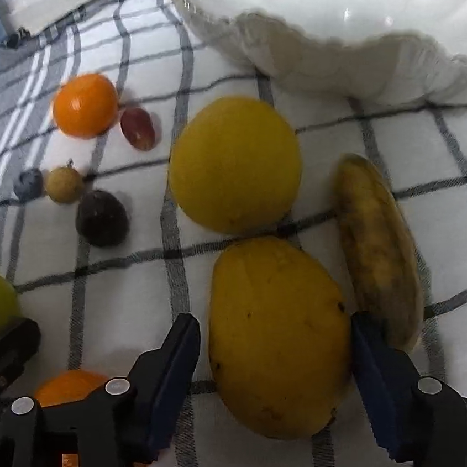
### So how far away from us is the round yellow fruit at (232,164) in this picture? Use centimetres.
11.8 cm

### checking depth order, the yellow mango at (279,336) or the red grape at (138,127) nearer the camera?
the yellow mango

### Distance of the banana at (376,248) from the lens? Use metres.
0.117 m

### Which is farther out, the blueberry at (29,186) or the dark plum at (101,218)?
the blueberry

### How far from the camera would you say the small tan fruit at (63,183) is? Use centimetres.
16.0 cm

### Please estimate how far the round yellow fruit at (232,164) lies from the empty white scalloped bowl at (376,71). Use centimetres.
8.1 cm

